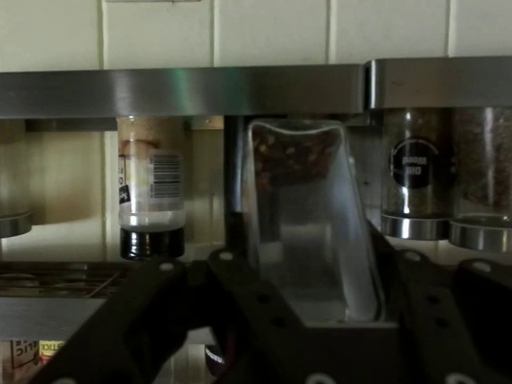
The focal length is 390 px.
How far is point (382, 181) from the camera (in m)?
0.265
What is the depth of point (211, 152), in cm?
29.5
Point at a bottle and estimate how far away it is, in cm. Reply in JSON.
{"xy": [311, 224], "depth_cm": 15.2}
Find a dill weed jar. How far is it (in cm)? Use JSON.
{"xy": [417, 160], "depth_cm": 24.1}
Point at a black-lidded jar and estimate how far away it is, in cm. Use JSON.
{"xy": [151, 198], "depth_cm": 23.8}
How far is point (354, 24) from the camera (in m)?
0.280
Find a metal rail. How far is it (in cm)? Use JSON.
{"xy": [217, 90], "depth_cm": 20.5}
